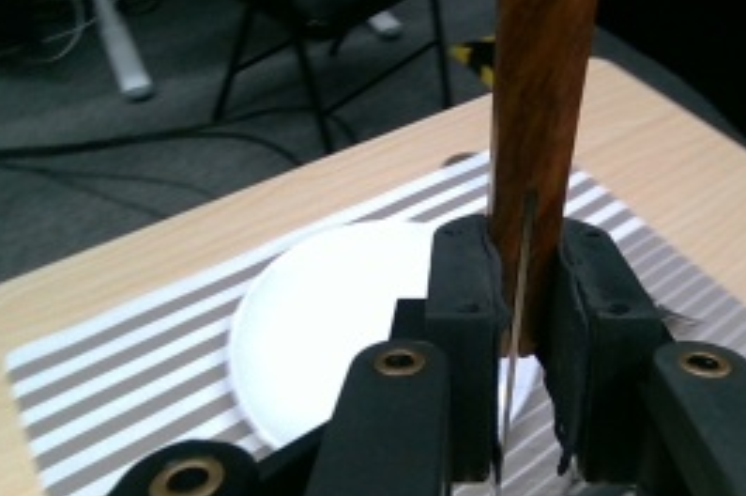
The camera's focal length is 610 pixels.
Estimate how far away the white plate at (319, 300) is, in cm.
43.7
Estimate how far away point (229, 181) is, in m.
1.454
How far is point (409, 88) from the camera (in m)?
1.709
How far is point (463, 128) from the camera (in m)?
0.588
